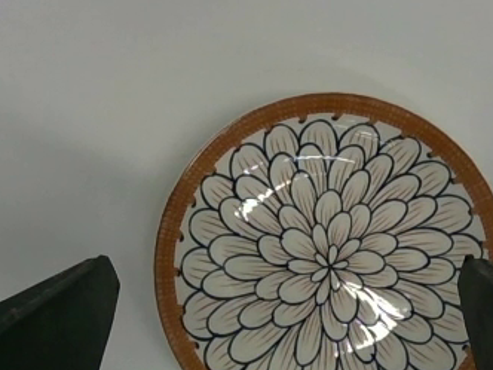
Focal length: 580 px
Input: What direction, left or right, puts the gripper in line with the plate near (320, 229)?
Output: right
Input: What's the camera's distance to the plate near (320, 229)? (Unit: m)
Output: 0.355m
